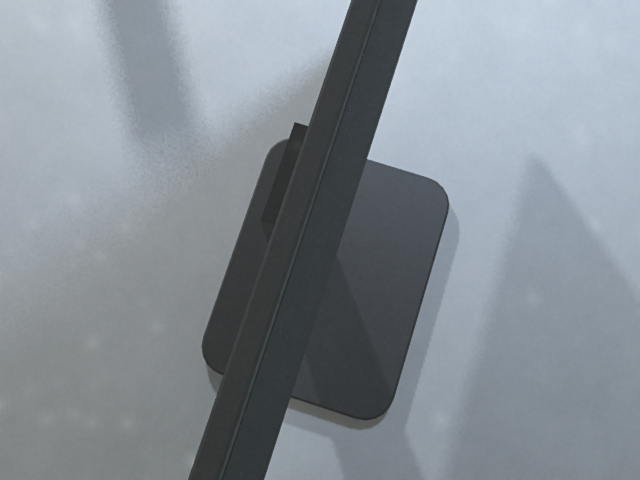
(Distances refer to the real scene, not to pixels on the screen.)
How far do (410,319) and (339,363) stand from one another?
7.1cm

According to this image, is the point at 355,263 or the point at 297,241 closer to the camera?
the point at 297,241

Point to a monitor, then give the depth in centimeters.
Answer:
(361,275), 63.5 centimeters

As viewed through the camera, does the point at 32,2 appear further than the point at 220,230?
Yes

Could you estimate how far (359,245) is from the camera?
0.641 metres

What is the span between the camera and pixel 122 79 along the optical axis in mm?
682

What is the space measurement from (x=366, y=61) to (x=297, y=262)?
0.077 metres

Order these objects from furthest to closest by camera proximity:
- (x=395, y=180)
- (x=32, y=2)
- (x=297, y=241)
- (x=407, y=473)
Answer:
(x=32, y=2) > (x=395, y=180) > (x=407, y=473) > (x=297, y=241)

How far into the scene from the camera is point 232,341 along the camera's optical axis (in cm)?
62.3

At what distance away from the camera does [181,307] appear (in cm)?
63.9

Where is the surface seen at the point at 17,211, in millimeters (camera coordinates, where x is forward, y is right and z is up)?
(656, -271, 25)

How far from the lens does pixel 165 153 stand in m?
0.668

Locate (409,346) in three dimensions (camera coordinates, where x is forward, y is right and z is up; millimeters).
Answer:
(633, 77, -92)

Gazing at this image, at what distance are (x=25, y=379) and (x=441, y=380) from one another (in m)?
0.355

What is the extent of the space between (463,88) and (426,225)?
5.47 inches

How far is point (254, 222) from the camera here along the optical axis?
0.645 meters

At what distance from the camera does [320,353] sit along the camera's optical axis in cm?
62.2

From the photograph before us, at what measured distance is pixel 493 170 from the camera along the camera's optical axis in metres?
0.665
